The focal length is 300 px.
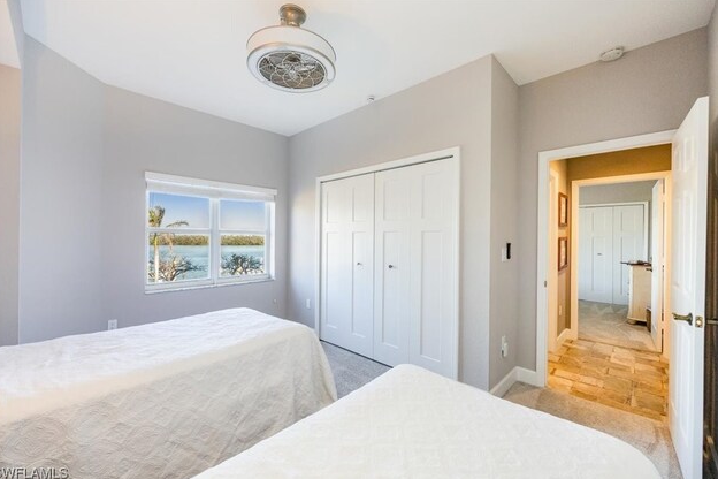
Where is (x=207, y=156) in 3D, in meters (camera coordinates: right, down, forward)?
(-1.69, -0.93, 3.38)

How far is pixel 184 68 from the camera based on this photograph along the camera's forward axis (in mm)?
2492

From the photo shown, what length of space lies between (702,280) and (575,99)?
1.66 metres

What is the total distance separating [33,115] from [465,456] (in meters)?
3.32

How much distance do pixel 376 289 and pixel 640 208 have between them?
569cm

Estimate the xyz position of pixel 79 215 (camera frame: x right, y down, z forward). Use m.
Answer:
(-2.30, -0.19, 2.49)

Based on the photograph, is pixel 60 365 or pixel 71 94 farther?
pixel 71 94

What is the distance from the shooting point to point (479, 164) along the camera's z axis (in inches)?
92.9

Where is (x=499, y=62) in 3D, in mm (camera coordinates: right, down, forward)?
(1103, -1384, 2404)

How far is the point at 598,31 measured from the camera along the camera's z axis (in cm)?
203

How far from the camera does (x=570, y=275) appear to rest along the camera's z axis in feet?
12.8

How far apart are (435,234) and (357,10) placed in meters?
1.70

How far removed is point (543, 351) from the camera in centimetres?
261

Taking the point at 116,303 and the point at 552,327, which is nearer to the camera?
the point at 116,303

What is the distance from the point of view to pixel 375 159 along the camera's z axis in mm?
3100

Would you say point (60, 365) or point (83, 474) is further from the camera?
point (60, 365)

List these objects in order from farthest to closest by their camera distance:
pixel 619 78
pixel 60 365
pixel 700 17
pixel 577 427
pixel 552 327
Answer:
pixel 552 327, pixel 619 78, pixel 700 17, pixel 60 365, pixel 577 427

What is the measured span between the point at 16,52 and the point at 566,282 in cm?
534

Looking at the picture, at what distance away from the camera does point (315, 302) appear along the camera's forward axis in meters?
3.75

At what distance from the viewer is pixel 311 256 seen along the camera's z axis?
3818 millimetres

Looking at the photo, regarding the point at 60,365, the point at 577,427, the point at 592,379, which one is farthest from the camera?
the point at 592,379

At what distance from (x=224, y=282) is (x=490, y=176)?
10.0 ft

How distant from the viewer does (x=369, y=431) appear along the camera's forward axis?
101 centimetres
